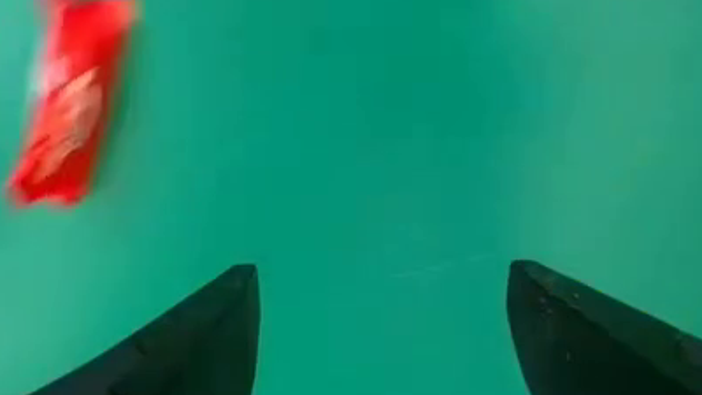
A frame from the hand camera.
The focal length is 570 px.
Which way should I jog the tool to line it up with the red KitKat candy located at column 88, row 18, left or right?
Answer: Left.
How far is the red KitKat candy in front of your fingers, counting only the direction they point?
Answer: Roughly 0.132 m.
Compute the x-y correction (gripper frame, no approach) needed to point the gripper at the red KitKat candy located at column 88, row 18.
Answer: Left 0.102 m, then up 0.045 m.
